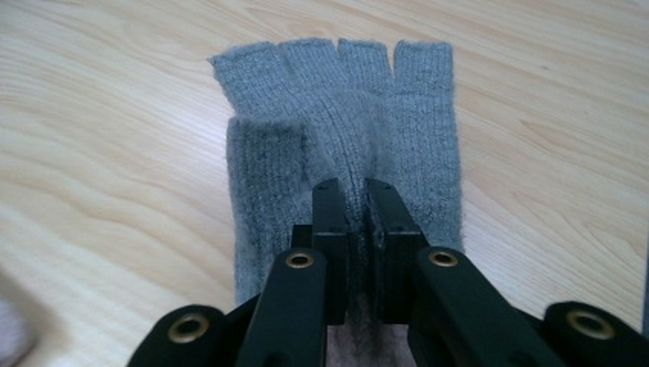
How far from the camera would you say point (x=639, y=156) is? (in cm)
21.0 cm
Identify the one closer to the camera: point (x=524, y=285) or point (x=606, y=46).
point (x=524, y=285)
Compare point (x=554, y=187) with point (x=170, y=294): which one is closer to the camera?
point (x=170, y=294)
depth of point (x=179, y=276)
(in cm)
16.8 cm
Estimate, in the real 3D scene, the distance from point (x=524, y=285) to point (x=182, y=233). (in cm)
18.2 cm
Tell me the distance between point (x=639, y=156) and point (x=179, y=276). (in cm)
28.3 cm
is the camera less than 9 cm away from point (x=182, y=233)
no
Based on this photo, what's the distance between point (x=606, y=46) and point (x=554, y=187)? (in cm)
14.3 cm
